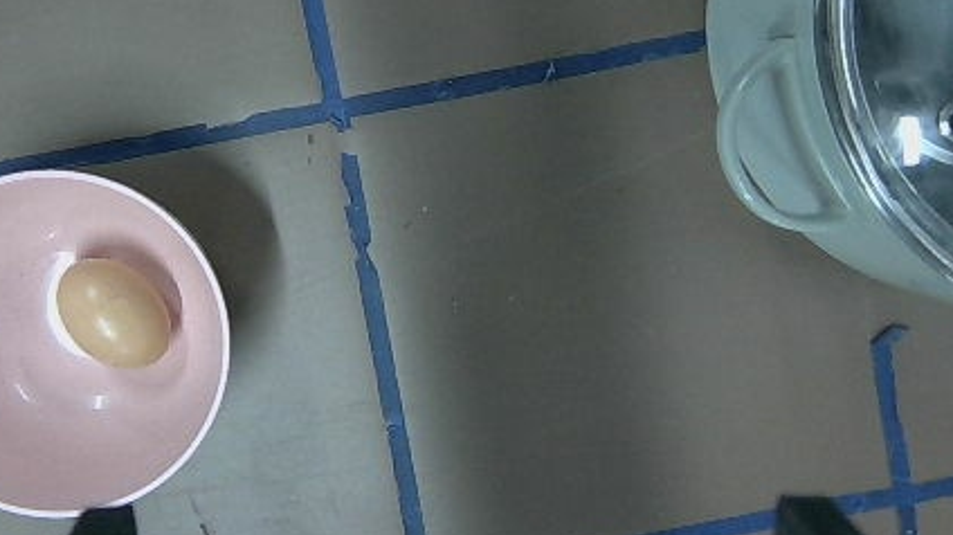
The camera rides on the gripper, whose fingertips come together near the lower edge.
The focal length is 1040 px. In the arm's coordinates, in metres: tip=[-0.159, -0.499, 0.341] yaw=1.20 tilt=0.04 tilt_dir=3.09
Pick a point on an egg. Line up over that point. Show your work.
Egg: at (113, 309)
Where the gripper would land: (403, 227)
Offset right in the image ≈ -0.132 m
Offset up in the image ≈ -0.031 m
Image right, in the arm's axes = (cos(yaw), sin(yaw)) = (cos(1.20), sin(1.20)) = (0.362, 0.932)
Image up, in the arm's axes = (-sin(yaw), cos(yaw)) = (-0.932, 0.362)
Move = offset right · image right + offset up · image up = -0.132 · (0.362, 0.932) + (-0.031) · (-0.932, 0.362) = (-0.019, -0.134) m
Target = tip + move = (-0.159, -0.499) + (-0.019, -0.134) = (-0.178, -0.633) m
Length of the move = √((-0.019)² + (-0.134)²) = 0.135 m
Lined up already (within 0.02 m)? 0.135 ≥ 0.02, so no
